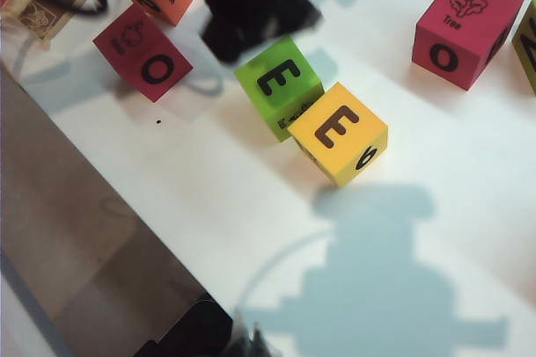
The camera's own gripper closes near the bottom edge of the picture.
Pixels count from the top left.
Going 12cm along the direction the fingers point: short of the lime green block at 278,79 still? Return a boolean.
true
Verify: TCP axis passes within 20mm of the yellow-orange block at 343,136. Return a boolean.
false
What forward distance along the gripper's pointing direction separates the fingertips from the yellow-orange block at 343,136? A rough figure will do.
19cm
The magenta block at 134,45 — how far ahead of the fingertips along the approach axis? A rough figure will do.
28cm
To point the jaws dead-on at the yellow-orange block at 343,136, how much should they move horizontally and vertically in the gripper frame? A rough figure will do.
right by 4cm, down by 3cm
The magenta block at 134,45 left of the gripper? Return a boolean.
true
